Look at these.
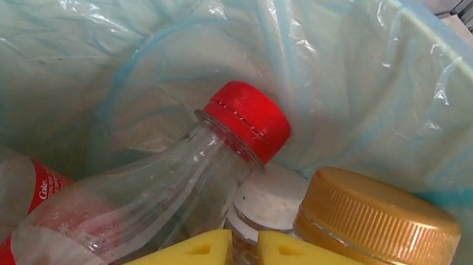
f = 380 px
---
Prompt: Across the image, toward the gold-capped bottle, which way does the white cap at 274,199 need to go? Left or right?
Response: right

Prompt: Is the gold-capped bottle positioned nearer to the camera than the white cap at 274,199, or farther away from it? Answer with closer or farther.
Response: closer

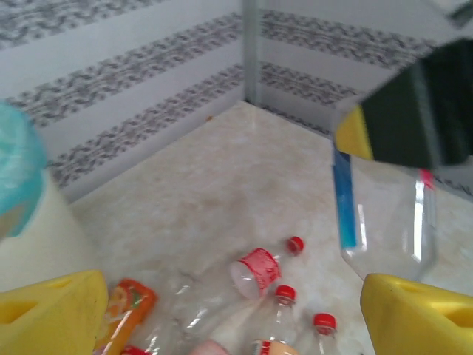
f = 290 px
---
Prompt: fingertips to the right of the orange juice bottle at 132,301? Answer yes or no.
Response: yes

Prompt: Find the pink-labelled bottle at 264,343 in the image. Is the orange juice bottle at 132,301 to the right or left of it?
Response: left

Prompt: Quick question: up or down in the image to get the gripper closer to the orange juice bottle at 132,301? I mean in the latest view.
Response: down

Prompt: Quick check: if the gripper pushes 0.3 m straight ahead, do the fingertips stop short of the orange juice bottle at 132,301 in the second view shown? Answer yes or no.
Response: no

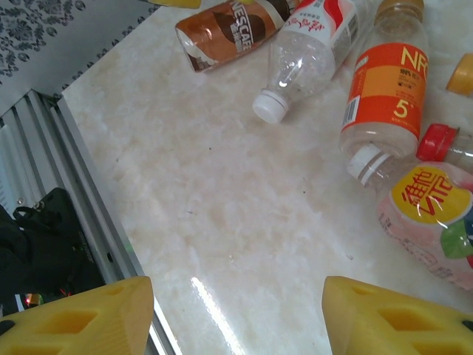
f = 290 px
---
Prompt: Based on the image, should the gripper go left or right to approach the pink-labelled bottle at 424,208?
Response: right

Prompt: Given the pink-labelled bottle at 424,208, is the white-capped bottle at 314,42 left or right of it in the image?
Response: left

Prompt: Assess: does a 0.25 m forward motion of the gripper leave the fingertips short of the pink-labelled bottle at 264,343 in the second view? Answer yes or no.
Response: no

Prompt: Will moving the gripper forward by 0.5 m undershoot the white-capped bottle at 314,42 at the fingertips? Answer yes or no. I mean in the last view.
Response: no

